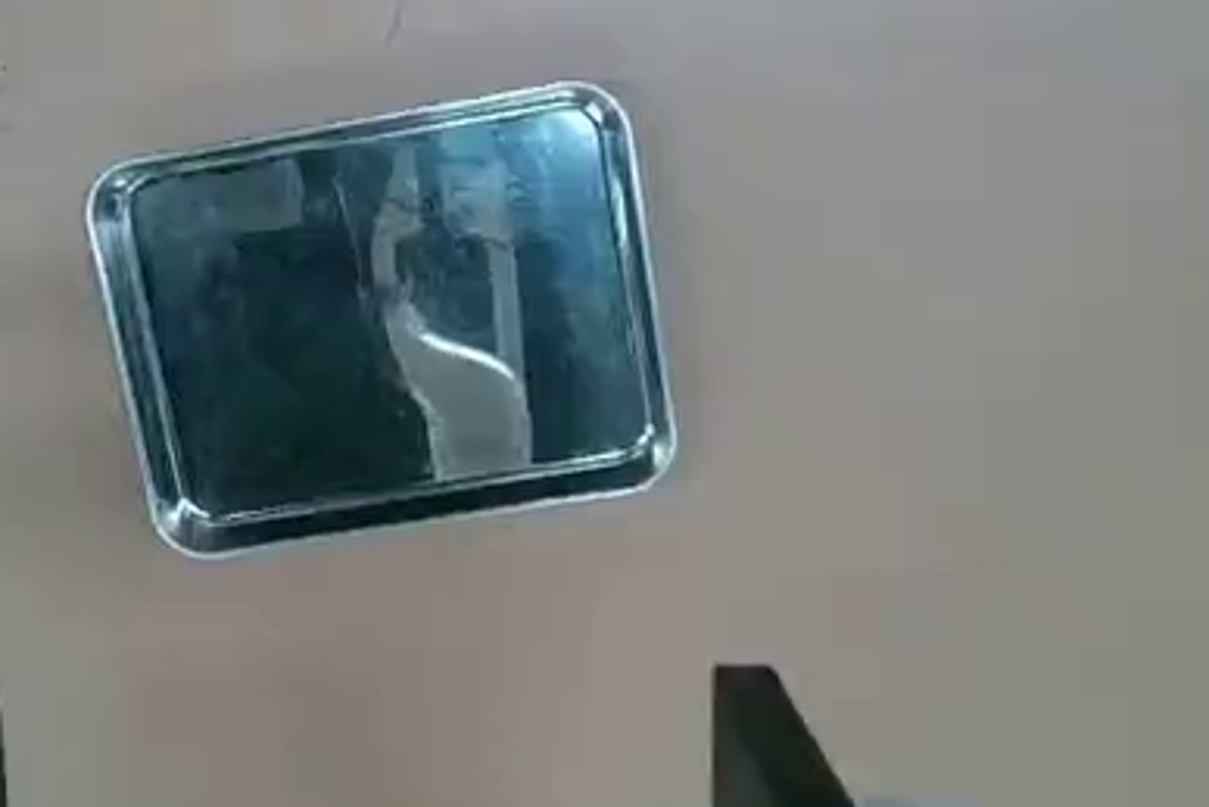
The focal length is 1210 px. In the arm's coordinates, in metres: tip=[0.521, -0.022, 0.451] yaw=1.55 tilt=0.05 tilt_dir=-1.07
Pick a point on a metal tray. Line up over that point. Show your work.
Metal tray: at (384, 319)
Going straight down, the gripper lands at: (462, 237)
Error right in the picture ≈ -0.038 m
Error up in the picture ≈ -0.041 m
Picture right, in the arm's axes = (cos(yaw), sin(yaw)) = (cos(1.55), sin(1.55)) = (0.021, 1.000)
Picture up, in the arm's axes = (-sin(yaw), cos(yaw)) = (-1.000, 0.021)
Move = error right * picture right + error up * picture up = -0.038 * (0.021, 1.000) + (-0.041) * (-1.000, 0.021) = (0.040, -0.039) m
Goal = tip + move = (0.521, -0.022) + (0.040, -0.039) = (0.561, -0.061) m
Length of the move = sqrt(0.040^2 + (-0.039)^2) = 0.056 m
Already lined up (within 0.02 m)? 0.056 >= 0.02, so no
